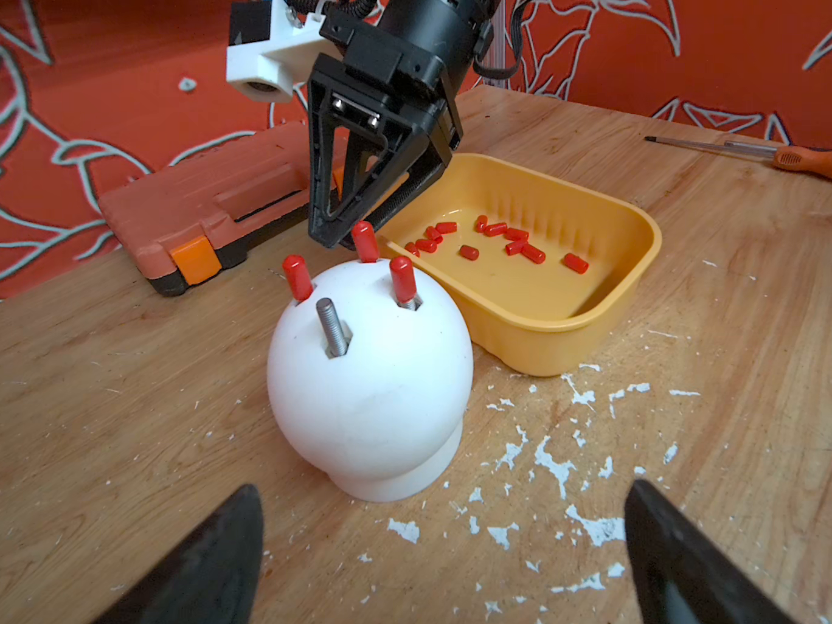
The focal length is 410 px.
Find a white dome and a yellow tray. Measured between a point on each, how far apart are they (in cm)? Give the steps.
White dome: pixel (371, 410), depth: about 18.7 cm
Yellow tray: pixel (624, 291), depth: about 26.6 cm
Gap in the image plane: about 15.8 cm
Depth gap = 26.6 - 18.7 = 7.9 cm
Distance = sqrt(gap in the image plane^2 + depth gap^2) = sqrt(15.8^2 + 7.9^2) = 17.7 cm
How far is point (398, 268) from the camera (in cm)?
19.4
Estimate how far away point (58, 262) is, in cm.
48.1
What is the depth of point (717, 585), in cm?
6.5
